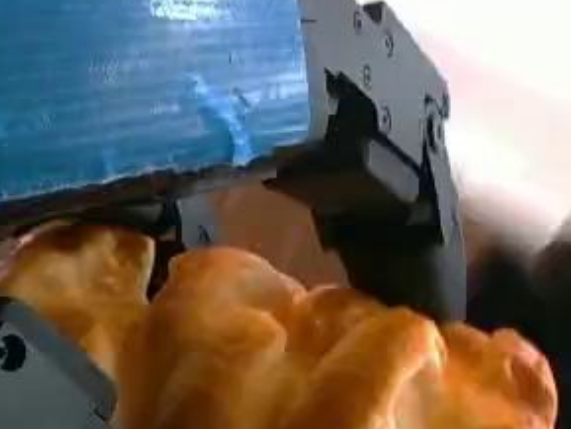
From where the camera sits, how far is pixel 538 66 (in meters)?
1.85

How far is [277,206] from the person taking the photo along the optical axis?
202.6cm

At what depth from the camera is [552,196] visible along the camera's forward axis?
1.82 metres

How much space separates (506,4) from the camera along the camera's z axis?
188.5 centimetres

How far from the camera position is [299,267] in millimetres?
1955
